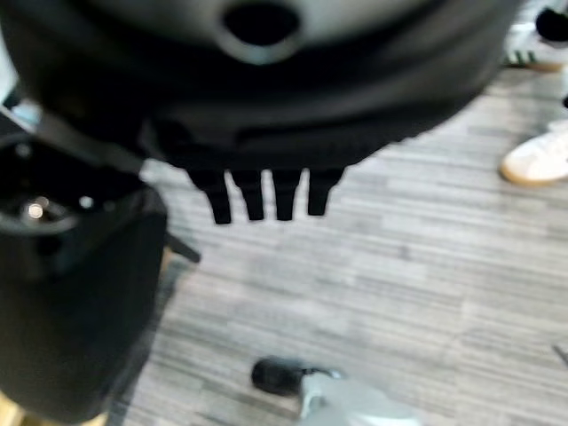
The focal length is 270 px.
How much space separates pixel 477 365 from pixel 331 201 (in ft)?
1.359

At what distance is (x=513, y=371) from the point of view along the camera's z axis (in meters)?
0.449

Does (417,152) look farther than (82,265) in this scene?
Yes

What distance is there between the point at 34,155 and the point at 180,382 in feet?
1.991

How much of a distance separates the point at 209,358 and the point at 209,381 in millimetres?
40

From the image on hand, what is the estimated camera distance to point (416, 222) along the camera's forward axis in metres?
0.577

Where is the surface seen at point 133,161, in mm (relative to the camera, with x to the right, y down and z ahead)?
(-40, -16, 72)

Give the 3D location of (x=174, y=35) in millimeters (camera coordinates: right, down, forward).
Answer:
(-17, -29, 41)

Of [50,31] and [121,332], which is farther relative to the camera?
[121,332]

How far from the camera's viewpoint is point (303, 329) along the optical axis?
0.537 m

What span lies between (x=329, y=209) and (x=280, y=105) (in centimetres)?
59.3

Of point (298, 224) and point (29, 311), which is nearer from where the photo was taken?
point (29, 311)

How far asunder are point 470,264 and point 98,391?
0.611m

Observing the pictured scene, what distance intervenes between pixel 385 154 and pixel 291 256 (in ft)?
1.124

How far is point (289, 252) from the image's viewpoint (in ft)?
1.987

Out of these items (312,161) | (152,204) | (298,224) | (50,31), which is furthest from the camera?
(298,224)

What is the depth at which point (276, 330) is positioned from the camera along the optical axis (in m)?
0.545

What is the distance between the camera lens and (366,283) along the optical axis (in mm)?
547

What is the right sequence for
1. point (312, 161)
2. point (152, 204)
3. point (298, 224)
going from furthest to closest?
point (298, 224) > point (152, 204) > point (312, 161)

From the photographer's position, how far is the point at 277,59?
0.044 metres

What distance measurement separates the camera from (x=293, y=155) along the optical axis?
6.1cm

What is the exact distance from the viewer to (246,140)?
56 millimetres

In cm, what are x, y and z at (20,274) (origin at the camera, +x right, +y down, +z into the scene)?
(-6.1, 1.3, 6.1)
